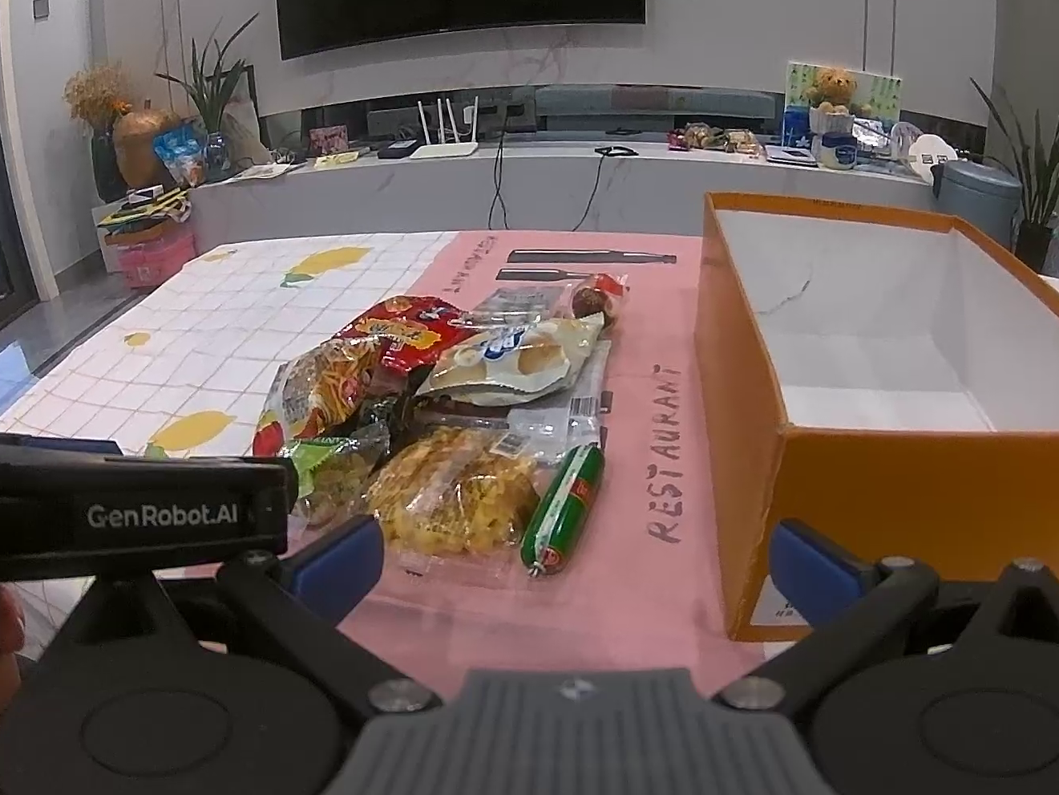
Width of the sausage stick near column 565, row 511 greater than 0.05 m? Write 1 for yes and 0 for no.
0
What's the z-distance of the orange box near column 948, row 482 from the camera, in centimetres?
17.5 cm.
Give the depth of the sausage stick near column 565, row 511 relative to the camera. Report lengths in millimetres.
275 mm.
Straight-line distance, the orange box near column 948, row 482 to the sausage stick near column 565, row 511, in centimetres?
16.8 cm.
